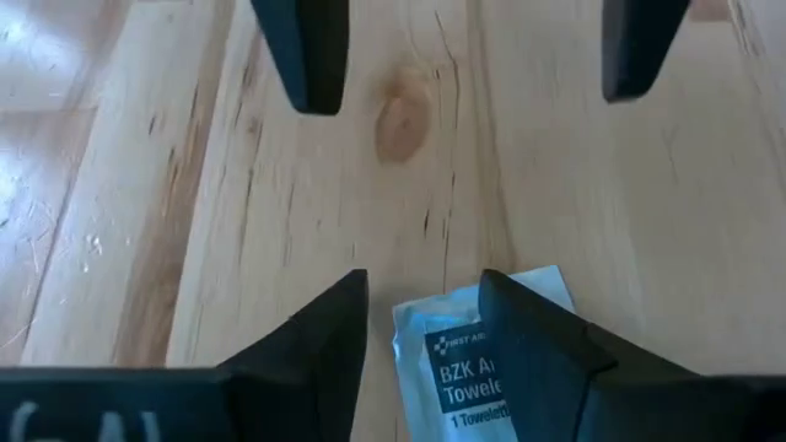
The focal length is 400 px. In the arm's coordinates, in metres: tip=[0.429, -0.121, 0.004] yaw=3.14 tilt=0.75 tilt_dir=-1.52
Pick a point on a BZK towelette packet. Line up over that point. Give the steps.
BZK towelette packet: pixel (493, 356)
Spot straight below the gripper: (432, 294)
Offset right in the picture: about 0.014 m
Offset up in the picture: about -0.017 m
Picture right, in the arm's axes = (cos(yaw), sin(yaw)) = (cos(3.14), sin(3.14)) = (-1.000, 0.002)
Picture up, in the arm's axes = (-sin(yaw), cos(yaw)) = (-0.002, -1.000)
Move = offset right * picture right + offset up * picture up = 0.014 * (-1.000, 0.002) + (-0.017) * (-0.002, -1.000) = (-0.014, 0.017) m
Goal = tip + move = (0.429, -0.121) + (-0.014, 0.017) = (0.415, -0.104) m
Length of the move = sqrt((-0.014)^2 + 0.017^2) = 0.022 m
Lined up to begin with (within 0.02 m)? 0.022 >= 0.02, so no
